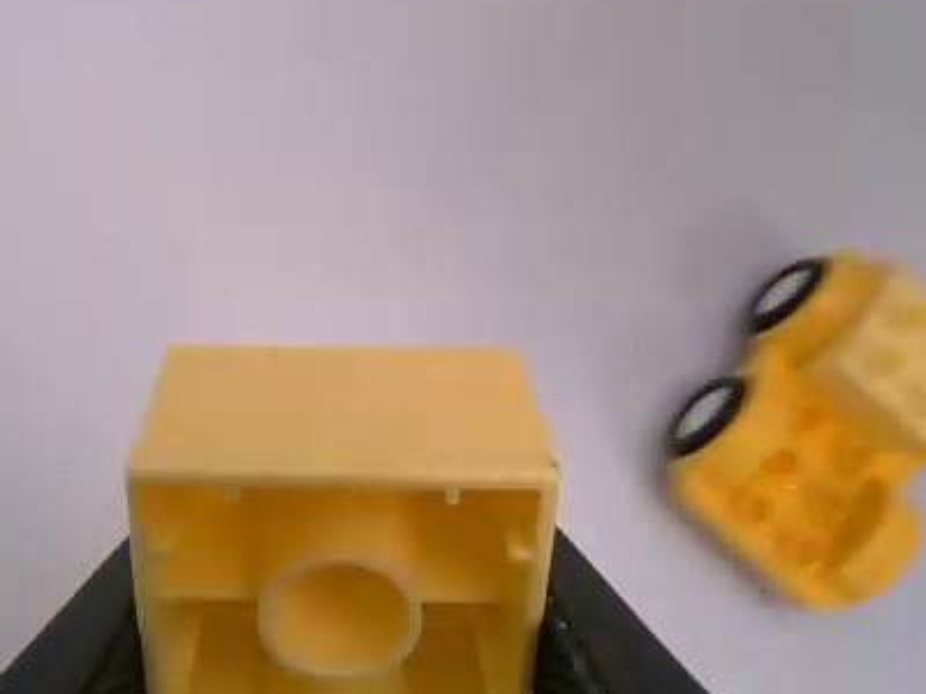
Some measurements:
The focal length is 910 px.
What is the remaining forward travel for the fingers to reach the studded yellow block seen at <906, 364>?
1: 12 cm
2: 9 cm
=> 1: 12 cm
Is the gripper to the left of the studded yellow block seen at <906, 364> in the image?
1: No
2: Yes
=> 2: Yes
